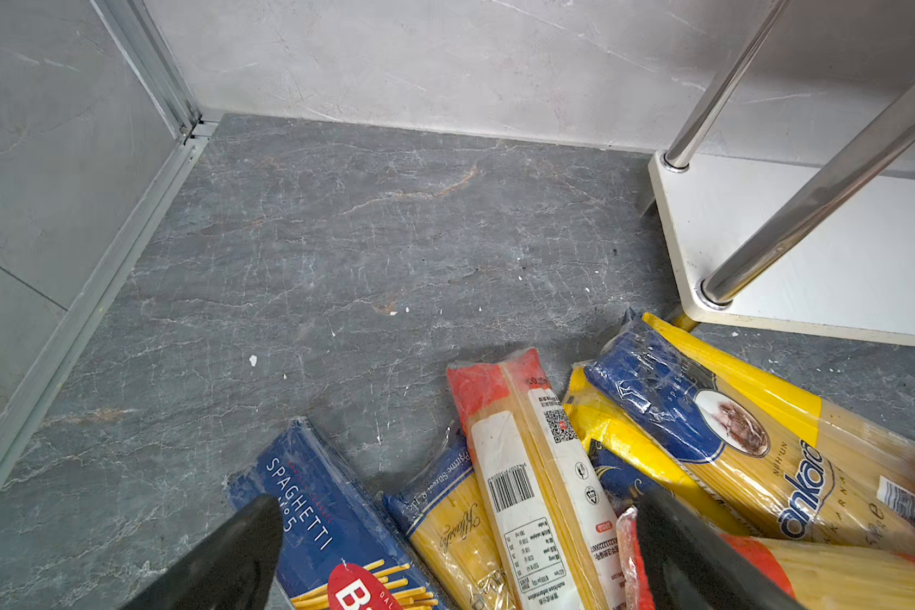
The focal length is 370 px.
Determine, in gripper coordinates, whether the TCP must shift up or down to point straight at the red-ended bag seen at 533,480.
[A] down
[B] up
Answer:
[A]
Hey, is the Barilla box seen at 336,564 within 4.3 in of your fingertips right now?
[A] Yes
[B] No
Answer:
[B]
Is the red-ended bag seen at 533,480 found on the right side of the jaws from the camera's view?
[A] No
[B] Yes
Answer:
[B]
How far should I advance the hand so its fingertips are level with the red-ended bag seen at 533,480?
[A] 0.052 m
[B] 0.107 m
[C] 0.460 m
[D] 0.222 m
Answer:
[B]
